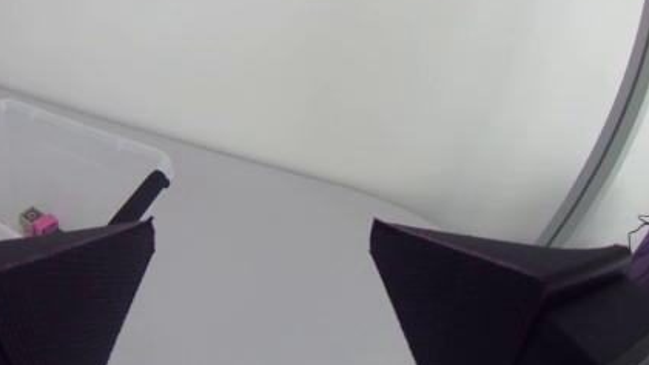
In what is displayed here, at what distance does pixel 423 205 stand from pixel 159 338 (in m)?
0.64

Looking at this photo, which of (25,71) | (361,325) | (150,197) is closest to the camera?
(150,197)

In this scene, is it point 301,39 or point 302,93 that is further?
point 302,93

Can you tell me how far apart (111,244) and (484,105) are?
0.75 m

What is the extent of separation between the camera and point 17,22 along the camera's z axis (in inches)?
20.65

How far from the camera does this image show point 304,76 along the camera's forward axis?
0.64 meters

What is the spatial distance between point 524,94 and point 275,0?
566 millimetres

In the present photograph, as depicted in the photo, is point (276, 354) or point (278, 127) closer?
point (276, 354)

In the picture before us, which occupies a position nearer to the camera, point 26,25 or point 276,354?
point 276,354

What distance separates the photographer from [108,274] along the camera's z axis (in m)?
0.07

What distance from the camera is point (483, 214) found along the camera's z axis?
33.10 inches

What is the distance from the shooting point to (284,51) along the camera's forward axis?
616 mm

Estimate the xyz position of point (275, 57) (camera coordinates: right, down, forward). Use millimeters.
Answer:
(-89, -233, 623)

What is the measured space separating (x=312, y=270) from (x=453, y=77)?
17.96 inches

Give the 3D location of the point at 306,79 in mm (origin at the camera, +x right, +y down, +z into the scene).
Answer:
(-33, -196, 648)

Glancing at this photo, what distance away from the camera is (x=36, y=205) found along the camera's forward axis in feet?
1.27

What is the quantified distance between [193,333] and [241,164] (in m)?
0.40

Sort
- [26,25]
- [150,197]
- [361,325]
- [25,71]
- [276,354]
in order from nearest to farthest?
[150,197]
[276,354]
[361,325]
[26,25]
[25,71]

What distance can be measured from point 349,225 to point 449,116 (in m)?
0.31

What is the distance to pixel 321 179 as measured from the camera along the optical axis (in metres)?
0.76

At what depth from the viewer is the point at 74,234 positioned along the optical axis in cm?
6.3

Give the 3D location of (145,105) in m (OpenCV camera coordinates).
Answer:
(-0.378, -0.160, 0.663)

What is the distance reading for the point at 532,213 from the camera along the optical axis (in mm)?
851
